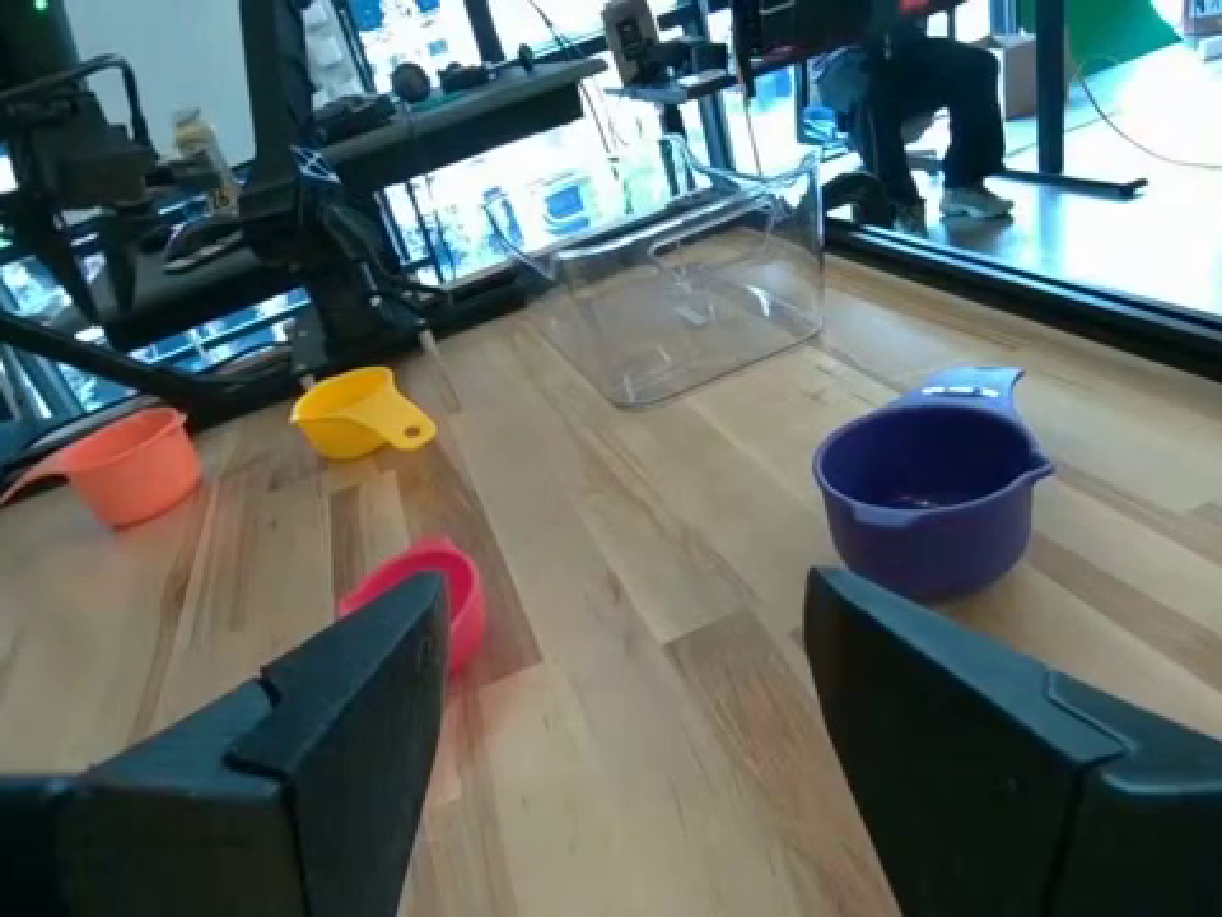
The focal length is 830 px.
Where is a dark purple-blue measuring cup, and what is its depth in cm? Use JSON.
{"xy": [930, 469], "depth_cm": 33.4}
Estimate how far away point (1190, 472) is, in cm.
31.9
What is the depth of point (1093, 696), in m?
0.071
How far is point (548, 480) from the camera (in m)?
0.464
